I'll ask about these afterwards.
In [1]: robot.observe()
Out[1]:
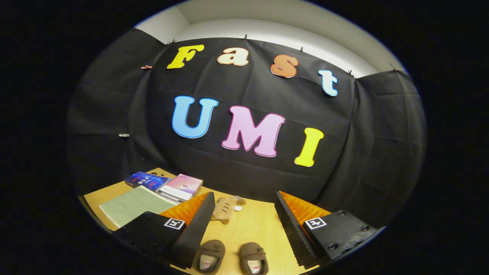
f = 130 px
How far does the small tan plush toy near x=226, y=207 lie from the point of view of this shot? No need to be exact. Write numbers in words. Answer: Twenty inches
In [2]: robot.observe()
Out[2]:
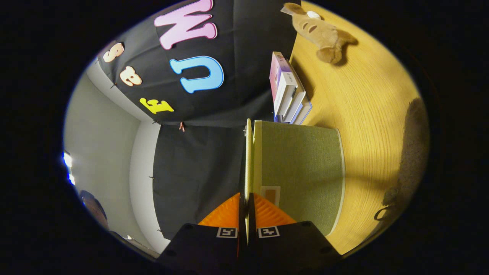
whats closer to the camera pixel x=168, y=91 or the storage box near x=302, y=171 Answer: The storage box near x=302, y=171
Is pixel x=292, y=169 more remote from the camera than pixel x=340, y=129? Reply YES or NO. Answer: NO
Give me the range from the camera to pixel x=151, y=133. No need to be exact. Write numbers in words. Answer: Sixty inches
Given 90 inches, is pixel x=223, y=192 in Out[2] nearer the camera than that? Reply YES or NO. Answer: YES
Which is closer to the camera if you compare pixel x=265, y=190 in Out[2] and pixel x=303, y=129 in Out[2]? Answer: Pixel x=265, y=190 in Out[2]
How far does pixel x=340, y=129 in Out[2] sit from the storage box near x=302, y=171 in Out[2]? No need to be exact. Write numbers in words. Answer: Five inches
